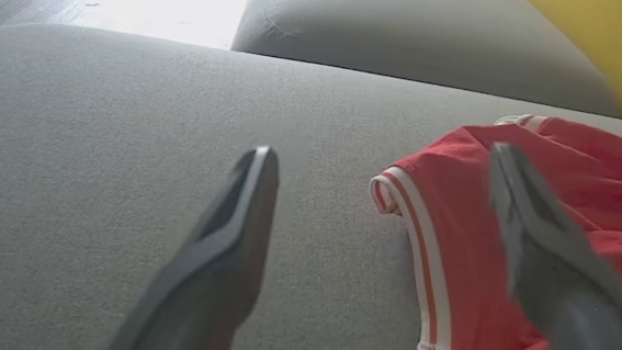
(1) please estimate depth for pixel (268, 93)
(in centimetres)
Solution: In this image, the depth of pixel (268, 93) is roughly 42.8 cm.
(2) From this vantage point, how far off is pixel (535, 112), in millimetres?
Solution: The distance from the camera to pixel (535, 112) is 491 mm.
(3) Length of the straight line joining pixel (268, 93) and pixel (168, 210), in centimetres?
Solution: The estimated distance from pixel (168, 210) to pixel (268, 93) is 15.2 cm.
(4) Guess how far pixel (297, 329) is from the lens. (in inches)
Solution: From the lens, pixel (297, 329) is about 10.3 in away.
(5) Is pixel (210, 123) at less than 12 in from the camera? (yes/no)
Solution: no
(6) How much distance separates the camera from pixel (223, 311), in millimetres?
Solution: Pixel (223, 311) appears at a camera distance of 82 mm.
